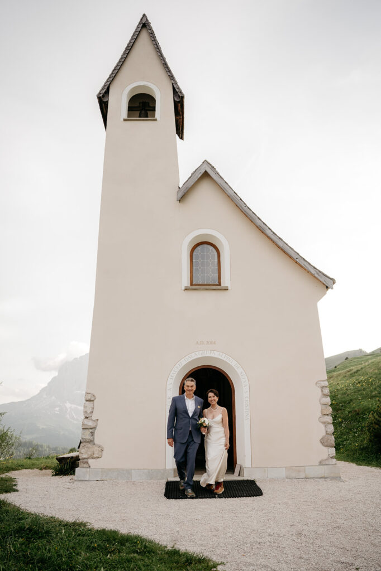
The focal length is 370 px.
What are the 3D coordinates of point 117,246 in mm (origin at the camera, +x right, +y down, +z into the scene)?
(-1875, -999, 9578)

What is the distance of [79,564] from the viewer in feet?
11.2

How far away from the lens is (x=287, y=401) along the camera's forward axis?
854cm

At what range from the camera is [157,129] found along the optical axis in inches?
424

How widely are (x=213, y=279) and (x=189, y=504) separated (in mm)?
5246

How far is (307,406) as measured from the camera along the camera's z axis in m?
8.54

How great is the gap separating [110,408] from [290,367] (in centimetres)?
426

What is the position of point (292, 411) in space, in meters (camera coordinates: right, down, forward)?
(2.32, 2.87, 8.49)

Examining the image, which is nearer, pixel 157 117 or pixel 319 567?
pixel 319 567

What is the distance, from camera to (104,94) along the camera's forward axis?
447 inches

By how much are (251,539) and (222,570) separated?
92cm

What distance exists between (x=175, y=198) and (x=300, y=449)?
685cm

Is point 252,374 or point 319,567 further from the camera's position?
point 252,374

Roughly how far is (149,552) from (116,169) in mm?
9010

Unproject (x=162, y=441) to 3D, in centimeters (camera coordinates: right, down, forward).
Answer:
(-61, 344, 817)

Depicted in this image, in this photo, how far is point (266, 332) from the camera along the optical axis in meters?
8.96

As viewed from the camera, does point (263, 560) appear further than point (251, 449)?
No

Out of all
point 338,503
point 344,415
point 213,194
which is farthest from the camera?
point 344,415

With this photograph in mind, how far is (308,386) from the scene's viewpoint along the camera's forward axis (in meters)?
8.66

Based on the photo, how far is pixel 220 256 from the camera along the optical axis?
384 inches

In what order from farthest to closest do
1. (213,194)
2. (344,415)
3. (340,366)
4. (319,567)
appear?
(340,366), (344,415), (213,194), (319,567)

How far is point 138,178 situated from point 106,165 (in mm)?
1000

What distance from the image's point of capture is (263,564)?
3.66 meters
